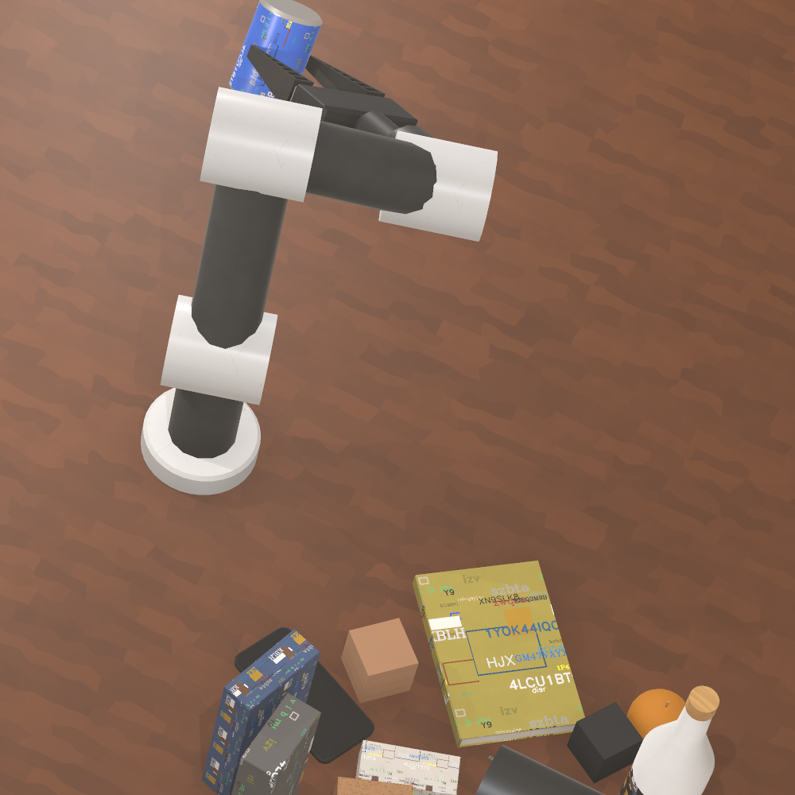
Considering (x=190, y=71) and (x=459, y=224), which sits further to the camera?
(x=190, y=71)

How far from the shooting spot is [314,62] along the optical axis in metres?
3.881

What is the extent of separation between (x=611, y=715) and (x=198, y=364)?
568 mm

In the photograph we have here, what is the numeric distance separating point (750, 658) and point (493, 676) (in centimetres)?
29.5

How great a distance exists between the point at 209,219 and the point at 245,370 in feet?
0.559

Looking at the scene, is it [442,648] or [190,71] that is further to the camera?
[190,71]

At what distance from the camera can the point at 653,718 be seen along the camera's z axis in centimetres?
363.9

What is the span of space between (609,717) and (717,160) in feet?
2.735

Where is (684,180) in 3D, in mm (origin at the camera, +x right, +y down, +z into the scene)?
(342, -259, 4148)

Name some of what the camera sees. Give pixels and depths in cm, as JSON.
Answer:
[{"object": "box", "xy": [409, 768], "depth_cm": 358.8}, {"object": "cube", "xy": [379, 660], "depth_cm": 362.8}]

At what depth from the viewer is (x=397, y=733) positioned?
364.8 centimetres

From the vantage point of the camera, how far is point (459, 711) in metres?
3.654

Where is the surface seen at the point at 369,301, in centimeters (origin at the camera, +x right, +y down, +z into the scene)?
(-3.2, -10.9, 396.8)

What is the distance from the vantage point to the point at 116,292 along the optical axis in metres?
3.917

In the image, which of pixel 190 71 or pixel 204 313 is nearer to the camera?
pixel 204 313

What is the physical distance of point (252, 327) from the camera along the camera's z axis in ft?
11.863

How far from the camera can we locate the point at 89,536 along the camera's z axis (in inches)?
146.69

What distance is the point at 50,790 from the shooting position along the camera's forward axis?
3.543 m
